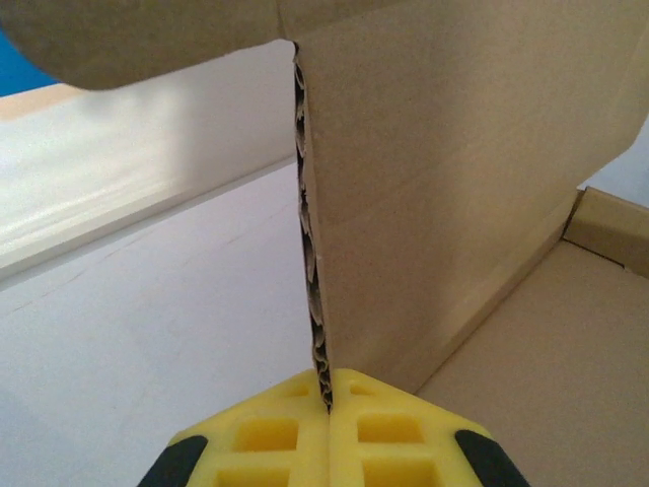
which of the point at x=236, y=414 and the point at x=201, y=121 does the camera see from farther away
It's the point at x=201, y=121.
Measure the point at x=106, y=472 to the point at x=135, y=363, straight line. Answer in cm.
~6.7 cm
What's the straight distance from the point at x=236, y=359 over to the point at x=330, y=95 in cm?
Estimated: 22.7 cm.
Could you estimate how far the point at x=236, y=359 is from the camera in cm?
Its depth is about 26.7 cm.
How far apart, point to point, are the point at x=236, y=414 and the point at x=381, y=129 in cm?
About 6.5 cm, straight-line.
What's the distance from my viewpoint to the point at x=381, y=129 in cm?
About 8.8 cm from the camera.
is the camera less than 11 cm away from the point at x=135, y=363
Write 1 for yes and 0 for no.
0
